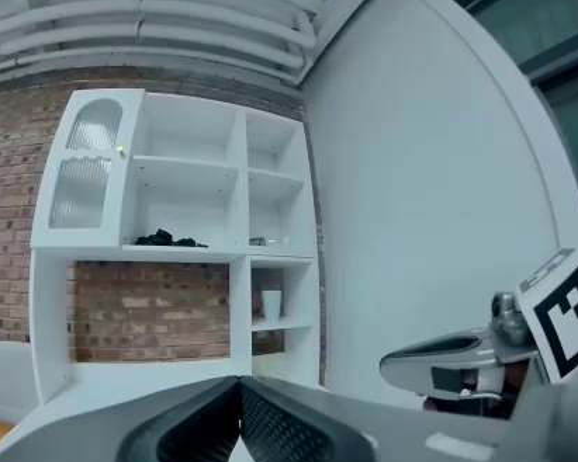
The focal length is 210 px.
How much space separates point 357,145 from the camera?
3.769ft

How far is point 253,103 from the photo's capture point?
4.570 ft

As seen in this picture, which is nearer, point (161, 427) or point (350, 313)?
point (161, 427)

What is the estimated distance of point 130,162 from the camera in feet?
2.03

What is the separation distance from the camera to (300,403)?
0.07m

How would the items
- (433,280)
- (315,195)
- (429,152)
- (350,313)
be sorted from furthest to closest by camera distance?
(315,195), (350,313), (429,152), (433,280)

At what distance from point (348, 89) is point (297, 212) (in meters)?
0.88

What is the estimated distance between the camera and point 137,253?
601mm

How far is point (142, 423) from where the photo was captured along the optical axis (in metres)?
0.04

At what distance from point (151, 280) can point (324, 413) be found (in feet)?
3.23

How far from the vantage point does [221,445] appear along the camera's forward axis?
65 millimetres

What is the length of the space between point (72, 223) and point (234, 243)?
0.57 meters

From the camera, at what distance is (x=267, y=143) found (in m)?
1.13

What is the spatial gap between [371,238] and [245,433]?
1.03 m

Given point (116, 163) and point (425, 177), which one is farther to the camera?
point (425, 177)

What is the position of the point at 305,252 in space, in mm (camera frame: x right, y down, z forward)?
(68, 82, 856)

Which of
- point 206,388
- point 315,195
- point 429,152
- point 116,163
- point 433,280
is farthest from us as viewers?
point 315,195

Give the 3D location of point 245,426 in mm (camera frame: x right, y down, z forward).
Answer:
(-18, 98, 78)

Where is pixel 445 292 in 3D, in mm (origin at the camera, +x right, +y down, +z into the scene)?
(573, 194, 692)

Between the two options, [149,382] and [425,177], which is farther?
[425,177]

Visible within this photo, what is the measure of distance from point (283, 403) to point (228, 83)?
68.43 inches

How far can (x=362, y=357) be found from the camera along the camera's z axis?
36.53 inches

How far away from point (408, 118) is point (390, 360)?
1.05m
